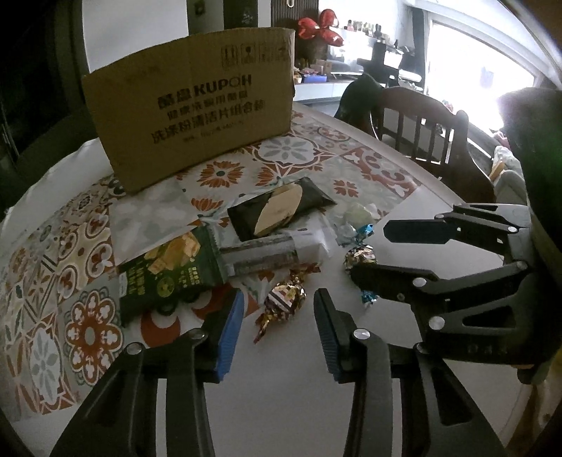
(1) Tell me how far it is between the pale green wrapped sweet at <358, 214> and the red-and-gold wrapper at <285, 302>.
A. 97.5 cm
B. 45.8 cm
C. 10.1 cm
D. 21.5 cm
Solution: C
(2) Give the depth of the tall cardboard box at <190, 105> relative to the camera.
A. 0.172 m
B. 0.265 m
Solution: A
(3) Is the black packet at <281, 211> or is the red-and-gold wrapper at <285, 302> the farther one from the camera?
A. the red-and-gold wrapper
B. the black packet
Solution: B
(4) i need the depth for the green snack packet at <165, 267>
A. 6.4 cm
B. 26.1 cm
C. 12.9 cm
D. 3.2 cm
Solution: C
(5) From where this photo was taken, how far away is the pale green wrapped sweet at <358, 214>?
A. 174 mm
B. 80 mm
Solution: A
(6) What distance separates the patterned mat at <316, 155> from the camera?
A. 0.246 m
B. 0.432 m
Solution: A
